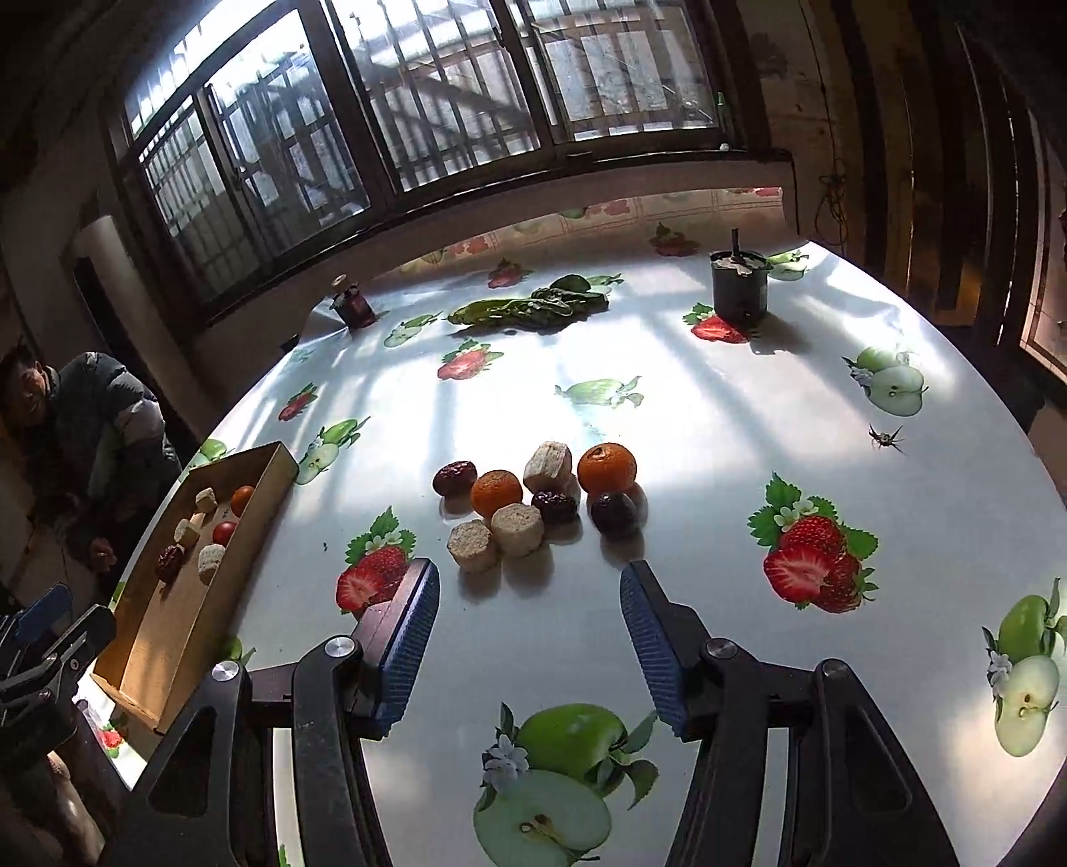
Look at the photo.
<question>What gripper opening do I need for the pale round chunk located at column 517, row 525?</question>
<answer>~2.8 centimetres</answer>
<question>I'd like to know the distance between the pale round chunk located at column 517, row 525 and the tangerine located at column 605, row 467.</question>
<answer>~5.9 centimetres</answer>
